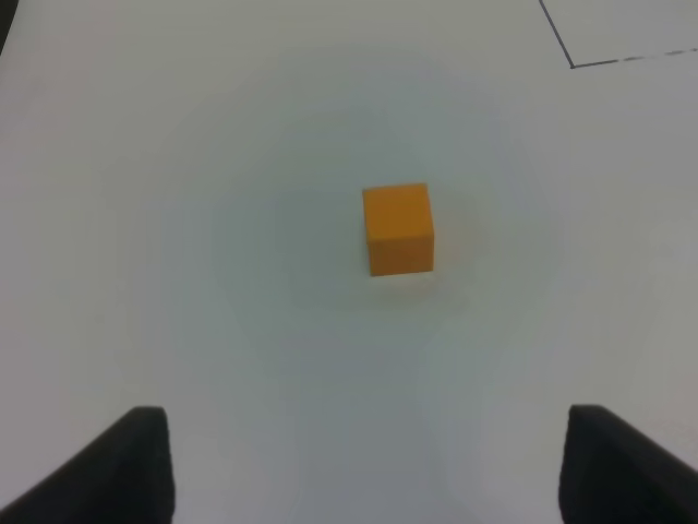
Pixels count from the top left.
the on-screen vertical direction for getting the drawn rectangle at pixel <573, 60> to the orange cube at pixel <398, 228> is down
To be in the horizontal centre of the wrist-camera image, the drawn rectangle at pixel <573, 60> would need to be nudged to the left.
Moving the orange cube at pixel <398, 228> over to the drawn rectangle at pixel <573, 60> requires a horizontal shift in the frame to the right.
